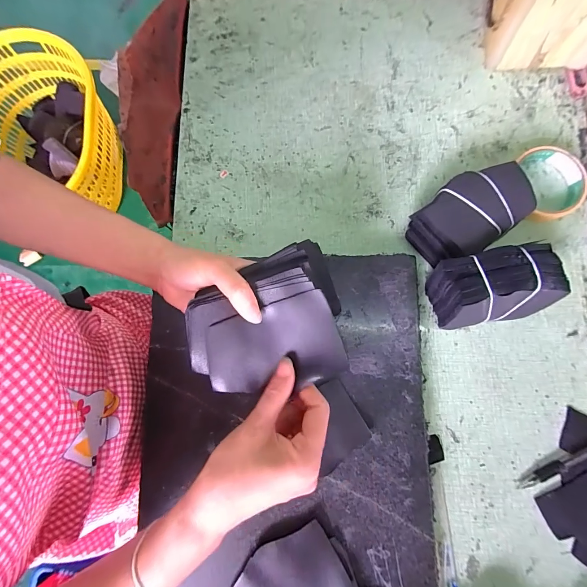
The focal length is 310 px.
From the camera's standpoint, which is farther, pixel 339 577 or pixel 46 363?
pixel 339 577

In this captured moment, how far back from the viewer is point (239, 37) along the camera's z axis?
42.6 cm

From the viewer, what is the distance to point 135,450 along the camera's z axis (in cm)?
34.2

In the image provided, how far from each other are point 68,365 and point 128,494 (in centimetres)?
19.2

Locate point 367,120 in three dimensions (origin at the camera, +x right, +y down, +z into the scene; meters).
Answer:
(0.098, -0.227, 0.403)

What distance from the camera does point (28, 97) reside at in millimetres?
1153

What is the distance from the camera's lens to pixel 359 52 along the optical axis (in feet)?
1.377

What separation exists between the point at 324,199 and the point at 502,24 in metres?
0.293

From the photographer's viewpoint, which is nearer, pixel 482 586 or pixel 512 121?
pixel 482 586

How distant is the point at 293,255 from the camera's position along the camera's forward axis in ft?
0.858

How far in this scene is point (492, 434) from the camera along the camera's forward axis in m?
0.343

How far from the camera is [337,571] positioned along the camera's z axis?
0.296 m

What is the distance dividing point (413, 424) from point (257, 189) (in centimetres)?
32.6

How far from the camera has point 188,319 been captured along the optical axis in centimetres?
25.4

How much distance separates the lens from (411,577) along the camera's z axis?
301mm

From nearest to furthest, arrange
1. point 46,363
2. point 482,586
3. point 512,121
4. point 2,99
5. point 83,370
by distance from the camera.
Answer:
point 46,363 → point 83,370 → point 482,586 → point 512,121 → point 2,99

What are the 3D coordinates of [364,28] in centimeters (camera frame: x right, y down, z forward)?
(9.8, -36.8, 42.5)

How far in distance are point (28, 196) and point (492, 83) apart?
0.554m

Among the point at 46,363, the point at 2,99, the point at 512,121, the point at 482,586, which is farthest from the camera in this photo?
the point at 2,99

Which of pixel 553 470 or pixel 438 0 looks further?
pixel 438 0

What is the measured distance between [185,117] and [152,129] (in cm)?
5.0

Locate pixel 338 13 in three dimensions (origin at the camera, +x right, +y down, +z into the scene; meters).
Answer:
(0.063, -0.393, 0.429)

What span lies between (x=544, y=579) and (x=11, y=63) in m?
1.818
